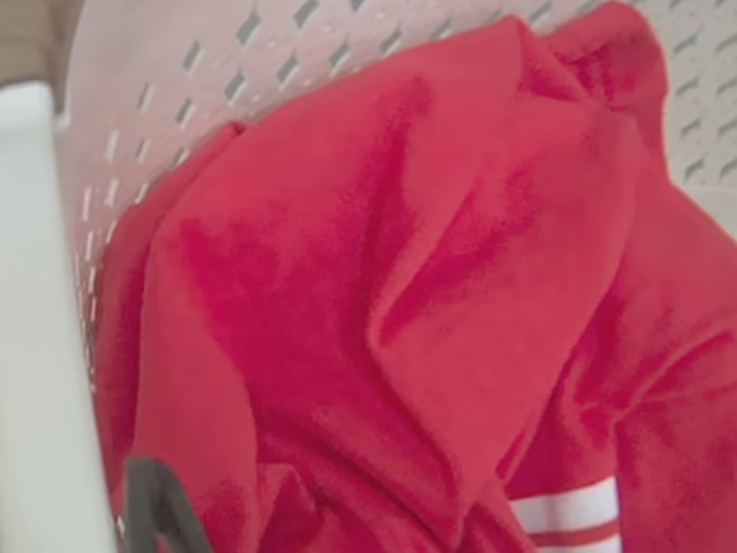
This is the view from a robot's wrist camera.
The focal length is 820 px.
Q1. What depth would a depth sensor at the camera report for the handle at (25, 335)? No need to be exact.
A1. 0.07 m

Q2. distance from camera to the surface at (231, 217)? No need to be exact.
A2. 0.16 m

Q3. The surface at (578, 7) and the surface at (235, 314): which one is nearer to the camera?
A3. the surface at (235, 314)

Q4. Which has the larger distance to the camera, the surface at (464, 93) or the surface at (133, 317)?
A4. the surface at (464, 93)

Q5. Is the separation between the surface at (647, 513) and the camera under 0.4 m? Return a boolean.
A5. true

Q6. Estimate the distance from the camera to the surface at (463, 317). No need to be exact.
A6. 0.17 m

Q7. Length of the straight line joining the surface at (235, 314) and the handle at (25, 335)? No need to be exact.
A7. 0.10 m

